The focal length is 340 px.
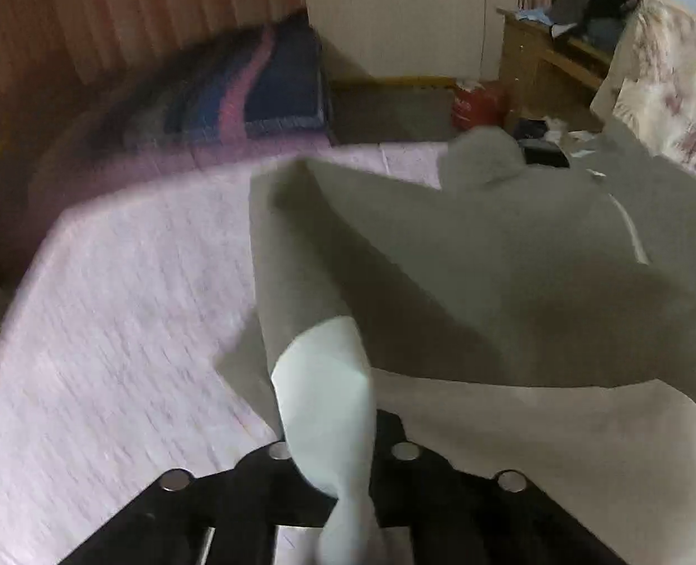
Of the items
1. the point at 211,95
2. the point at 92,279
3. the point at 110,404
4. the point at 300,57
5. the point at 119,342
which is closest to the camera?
the point at 110,404

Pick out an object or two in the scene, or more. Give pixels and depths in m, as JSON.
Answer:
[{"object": "pink-covered bed", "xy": [118, 300], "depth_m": 0.218}]

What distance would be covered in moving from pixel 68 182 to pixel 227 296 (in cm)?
128.5

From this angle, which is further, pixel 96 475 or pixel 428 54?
pixel 428 54

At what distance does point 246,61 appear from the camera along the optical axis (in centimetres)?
125.9

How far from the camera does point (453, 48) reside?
1922 mm

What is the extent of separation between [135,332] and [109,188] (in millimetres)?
1164

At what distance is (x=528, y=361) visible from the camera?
0.543 ft

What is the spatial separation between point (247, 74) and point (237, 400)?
130.9 centimetres

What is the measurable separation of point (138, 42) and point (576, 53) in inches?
122.41

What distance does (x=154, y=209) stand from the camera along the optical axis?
0.922 ft

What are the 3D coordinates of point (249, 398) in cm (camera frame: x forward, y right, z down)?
(16.6, -5.1, 6.0)

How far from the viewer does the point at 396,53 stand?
196.5 cm

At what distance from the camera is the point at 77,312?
0.21 meters

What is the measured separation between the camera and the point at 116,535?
4.5 centimetres

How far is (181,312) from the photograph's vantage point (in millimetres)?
207

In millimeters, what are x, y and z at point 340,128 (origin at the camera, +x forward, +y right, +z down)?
(1782, -39, -857)

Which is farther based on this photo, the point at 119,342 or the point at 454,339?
the point at 119,342
